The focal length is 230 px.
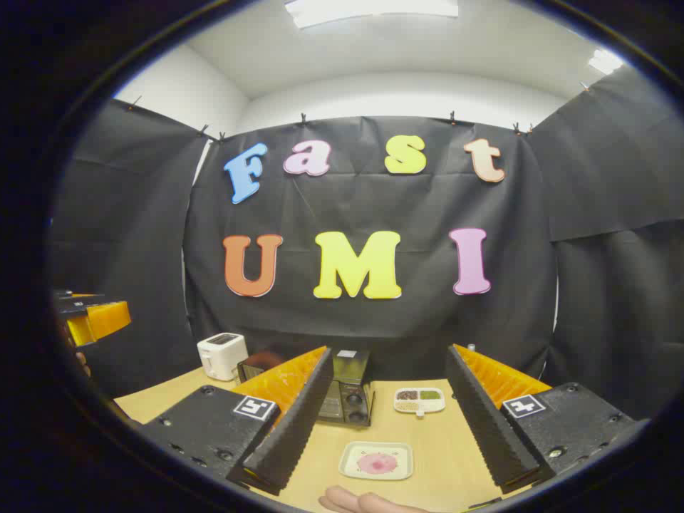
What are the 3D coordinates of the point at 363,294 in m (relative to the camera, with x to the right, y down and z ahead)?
(0.080, 0.169, 0.884)

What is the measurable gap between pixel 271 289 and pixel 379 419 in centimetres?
71.1

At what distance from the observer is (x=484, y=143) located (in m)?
0.850

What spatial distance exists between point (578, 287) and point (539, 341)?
333 mm

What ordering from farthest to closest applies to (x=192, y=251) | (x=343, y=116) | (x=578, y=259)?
(x=343, y=116) → (x=192, y=251) → (x=578, y=259)

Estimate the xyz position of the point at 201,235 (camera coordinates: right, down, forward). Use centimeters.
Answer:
(-66.5, -11.1, 91.7)

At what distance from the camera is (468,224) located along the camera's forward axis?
829 mm

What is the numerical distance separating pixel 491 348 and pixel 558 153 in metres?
1.063

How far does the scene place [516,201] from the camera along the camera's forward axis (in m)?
0.782

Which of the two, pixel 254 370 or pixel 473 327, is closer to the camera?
pixel 254 370

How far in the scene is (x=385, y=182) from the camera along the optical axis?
92.8cm

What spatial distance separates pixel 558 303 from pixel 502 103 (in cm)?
151.8

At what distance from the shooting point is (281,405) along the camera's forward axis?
80 mm

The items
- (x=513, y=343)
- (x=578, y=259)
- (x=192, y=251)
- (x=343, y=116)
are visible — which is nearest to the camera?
(x=578, y=259)

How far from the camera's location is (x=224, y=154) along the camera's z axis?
97.5 centimetres

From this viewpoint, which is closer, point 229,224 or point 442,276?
point 442,276

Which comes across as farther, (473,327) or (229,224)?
(229,224)

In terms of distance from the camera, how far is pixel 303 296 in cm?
92.5

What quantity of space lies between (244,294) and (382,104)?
146.5 centimetres

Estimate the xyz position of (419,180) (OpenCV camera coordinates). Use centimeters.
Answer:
(32.0, -37.6, 89.8)

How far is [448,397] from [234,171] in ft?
4.648

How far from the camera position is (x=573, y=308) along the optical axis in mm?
523

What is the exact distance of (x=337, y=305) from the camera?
0.895 metres
